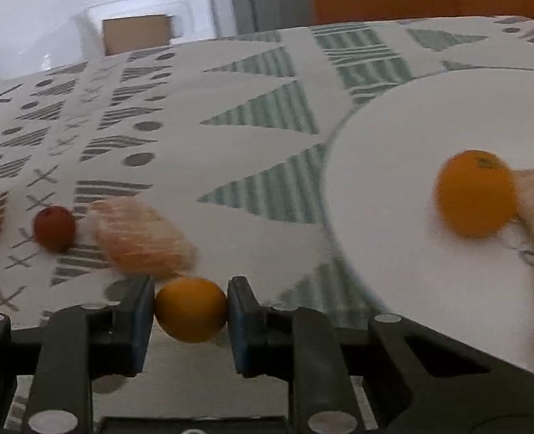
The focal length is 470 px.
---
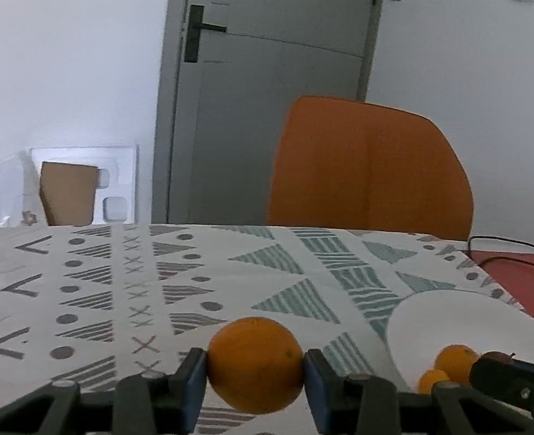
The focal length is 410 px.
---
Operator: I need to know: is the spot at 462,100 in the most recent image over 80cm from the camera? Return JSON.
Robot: {"estimate": true}
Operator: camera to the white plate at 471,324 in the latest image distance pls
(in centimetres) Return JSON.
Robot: {"estimate_cm": 33.9}
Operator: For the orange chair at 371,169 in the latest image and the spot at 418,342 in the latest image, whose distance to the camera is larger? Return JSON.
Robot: {"estimate": "orange chair at 371,169 in the latest image"}
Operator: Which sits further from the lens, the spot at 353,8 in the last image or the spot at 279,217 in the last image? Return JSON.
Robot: {"estimate": "spot at 353,8 in the last image"}
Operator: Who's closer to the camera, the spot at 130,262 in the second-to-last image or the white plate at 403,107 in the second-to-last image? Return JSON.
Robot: {"estimate": "spot at 130,262 in the second-to-last image"}
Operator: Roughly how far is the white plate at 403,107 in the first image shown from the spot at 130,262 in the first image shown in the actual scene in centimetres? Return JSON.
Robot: {"estimate_cm": 15.5}
